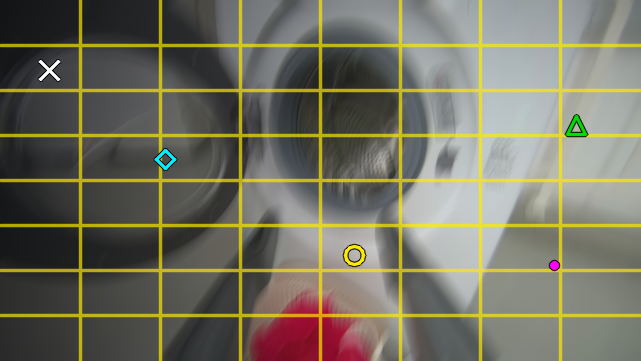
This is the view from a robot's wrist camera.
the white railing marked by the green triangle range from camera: 82.5 centimetres
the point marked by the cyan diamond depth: 44.1 centimetres
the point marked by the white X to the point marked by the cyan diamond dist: 18.5 centimetres
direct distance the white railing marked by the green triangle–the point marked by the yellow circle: 98.2 centimetres
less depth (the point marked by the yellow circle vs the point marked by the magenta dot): the point marked by the yellow circle
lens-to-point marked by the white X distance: 31.2 centimetres
